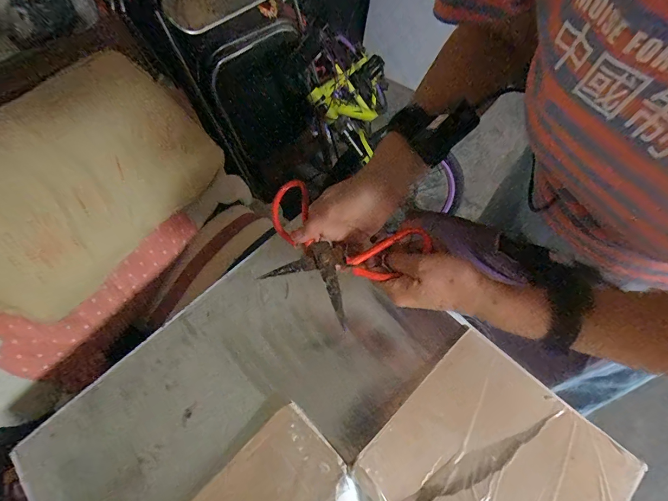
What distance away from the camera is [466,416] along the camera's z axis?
478mm

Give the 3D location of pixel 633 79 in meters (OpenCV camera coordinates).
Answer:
(0.178, -0.101, 0.210)

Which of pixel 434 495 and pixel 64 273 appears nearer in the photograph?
pixel 434 495

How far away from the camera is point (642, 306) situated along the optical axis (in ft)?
1.058

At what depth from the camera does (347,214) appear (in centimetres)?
38.7

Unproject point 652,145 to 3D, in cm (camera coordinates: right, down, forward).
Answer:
(19.7, -6.5, 21.9)

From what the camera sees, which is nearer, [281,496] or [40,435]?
[281,496]

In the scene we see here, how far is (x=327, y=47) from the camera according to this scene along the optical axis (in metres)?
1.530

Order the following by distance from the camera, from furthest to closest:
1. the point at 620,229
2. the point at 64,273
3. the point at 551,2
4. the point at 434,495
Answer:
1. the point at 64,273
2. the point at 434,495
3. the point at 620,229
4. the point at 551,2

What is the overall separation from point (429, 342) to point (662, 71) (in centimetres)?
42.4

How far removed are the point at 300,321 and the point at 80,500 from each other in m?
0.363

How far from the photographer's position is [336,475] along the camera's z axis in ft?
1.456

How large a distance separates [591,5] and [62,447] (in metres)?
0.727

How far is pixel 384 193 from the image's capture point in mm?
387

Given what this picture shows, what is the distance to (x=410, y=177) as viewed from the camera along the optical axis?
388mm

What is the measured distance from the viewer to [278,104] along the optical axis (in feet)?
4.664

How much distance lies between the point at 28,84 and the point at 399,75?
68.72 inches

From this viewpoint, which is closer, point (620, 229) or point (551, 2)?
point (551, 2)

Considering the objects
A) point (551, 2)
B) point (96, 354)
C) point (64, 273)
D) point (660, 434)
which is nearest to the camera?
point (551, 2)

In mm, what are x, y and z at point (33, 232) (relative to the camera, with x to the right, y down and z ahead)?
(-486, -29, 574)

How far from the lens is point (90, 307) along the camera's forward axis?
681mm

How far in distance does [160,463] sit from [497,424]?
1.500 ft

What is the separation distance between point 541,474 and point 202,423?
0.451 meters
